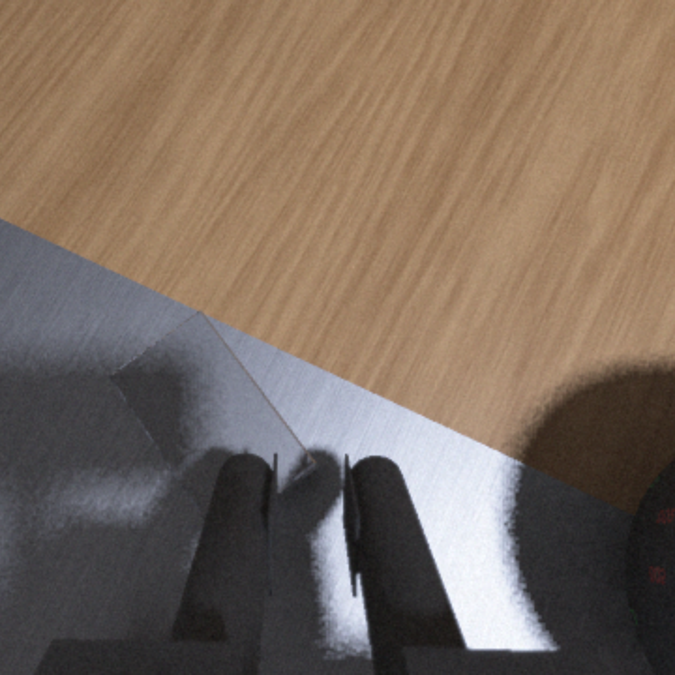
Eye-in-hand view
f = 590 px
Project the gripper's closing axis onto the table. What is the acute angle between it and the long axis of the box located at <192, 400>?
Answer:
Roughly 52 deg
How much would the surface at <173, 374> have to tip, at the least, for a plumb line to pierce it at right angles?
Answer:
Roughly 0 deg
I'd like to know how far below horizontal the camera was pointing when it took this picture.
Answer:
Roughly 73 deg
